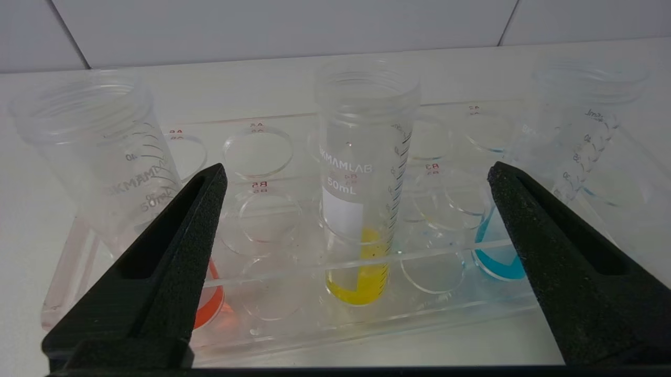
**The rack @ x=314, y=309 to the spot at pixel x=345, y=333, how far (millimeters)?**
Roughly 20 millimeters.

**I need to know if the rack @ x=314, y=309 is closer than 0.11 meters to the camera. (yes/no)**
no

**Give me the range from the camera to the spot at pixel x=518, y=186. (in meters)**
It's about 0.104 meters away.

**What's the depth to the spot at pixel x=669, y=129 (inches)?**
I'd estimate 11.2 inches.

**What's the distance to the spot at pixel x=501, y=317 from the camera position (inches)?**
Roughly 7.2 inches.

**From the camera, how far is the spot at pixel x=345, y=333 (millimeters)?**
The camera is 173 millimeters from the spot at pixel x=345, y=333.

